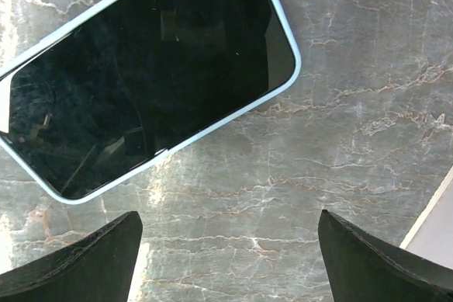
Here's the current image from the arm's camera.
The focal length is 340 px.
| the smartphone camera depth (centimetres) | 16.0 |
| the smartphone lateral offset (centimetres) | 3.0 to the left |
